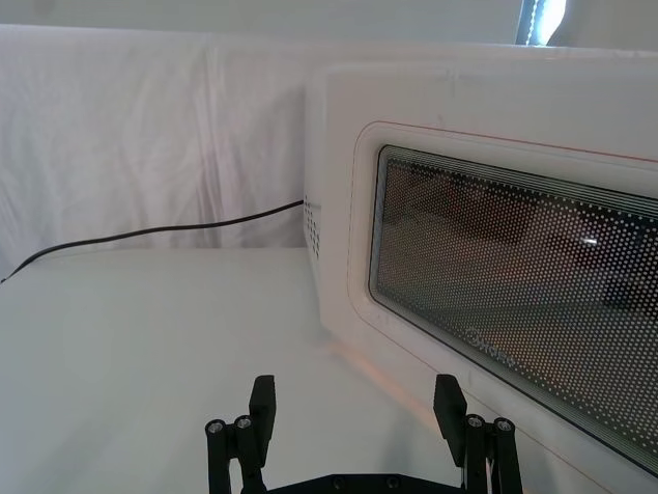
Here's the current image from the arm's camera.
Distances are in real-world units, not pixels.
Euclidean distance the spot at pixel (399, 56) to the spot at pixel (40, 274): 0.576 metres
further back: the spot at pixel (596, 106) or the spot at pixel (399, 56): the spot at pixel (399, 56)
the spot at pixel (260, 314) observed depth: 0.451 metres
